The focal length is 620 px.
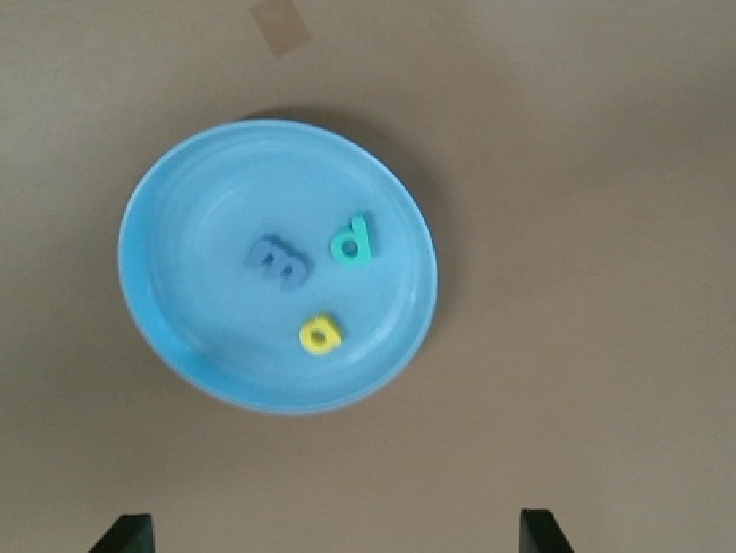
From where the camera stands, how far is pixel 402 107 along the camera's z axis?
362 mm

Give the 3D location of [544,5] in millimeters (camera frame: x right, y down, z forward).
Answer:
(96, -147, 336)

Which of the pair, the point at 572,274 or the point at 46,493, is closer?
the point at 572,274

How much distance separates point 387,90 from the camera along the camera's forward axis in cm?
35.8

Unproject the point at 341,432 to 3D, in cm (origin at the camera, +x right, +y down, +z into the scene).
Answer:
(-2.0, 11.7, 46.1)

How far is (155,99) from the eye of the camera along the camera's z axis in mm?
368

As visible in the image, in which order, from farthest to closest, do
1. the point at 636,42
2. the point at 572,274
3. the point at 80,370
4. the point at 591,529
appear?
the point at 591,529 → the point at 80,370 → the point at 572,274 → the point at 636,42

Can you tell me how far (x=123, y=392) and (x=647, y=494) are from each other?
407 mm

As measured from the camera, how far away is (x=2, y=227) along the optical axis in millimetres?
407

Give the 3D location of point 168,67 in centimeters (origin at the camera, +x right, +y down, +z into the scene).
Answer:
(-11.5, -12.0, 36.0)

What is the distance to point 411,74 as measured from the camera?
13.93 inches

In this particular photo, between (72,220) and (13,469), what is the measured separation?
0.231 meters

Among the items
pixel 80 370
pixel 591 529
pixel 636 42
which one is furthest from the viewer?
pixel 591 529

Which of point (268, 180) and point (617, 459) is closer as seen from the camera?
point (268, 180)

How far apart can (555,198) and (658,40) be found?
0.336 ft

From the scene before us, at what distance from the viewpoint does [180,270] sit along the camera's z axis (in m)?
0.403

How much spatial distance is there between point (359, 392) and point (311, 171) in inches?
5.96

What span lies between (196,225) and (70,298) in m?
0.113

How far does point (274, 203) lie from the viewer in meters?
0.384

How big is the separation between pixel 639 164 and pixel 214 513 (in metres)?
0.411

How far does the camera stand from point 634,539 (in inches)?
19.29

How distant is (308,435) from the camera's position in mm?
464

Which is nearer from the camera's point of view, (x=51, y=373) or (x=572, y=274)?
(x=572, y=274)
